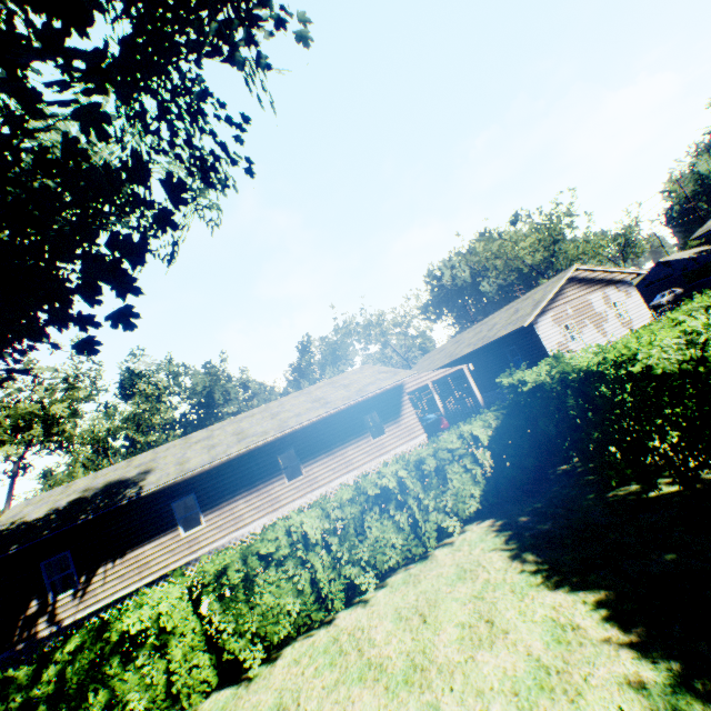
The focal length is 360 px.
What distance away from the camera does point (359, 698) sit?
5258 mm

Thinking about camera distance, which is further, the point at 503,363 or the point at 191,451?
the point at 503,363

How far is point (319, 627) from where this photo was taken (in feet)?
25.1

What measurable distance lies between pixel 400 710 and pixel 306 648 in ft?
9.98

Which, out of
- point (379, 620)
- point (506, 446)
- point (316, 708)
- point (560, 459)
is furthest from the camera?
point (506, 446)

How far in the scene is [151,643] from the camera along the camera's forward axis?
666cm

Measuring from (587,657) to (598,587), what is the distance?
4.25ft

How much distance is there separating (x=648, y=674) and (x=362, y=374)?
1987 centimetres

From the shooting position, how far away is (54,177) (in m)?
7.10

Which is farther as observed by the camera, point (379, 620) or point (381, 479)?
point (381, 479)

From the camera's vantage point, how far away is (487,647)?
5137 mm

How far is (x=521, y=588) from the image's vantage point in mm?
6023

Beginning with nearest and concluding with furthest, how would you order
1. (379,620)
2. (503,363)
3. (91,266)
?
(379,620) < (91,266) < (503,363)

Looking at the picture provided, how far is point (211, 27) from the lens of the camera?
5.40 m

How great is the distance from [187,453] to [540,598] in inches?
673

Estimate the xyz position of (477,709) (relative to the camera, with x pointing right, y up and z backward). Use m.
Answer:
(1.47, -4.27, -4.29)

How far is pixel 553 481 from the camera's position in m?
9.53

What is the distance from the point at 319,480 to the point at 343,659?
12148 mm

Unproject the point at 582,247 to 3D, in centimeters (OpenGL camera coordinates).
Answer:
(4729, 2255, -7400)

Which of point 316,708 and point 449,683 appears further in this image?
point 316,708

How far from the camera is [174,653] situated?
6.60 metres

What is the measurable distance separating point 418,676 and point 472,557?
9.76 ft

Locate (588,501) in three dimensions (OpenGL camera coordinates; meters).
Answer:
(5.09, -3.20, -7.78)
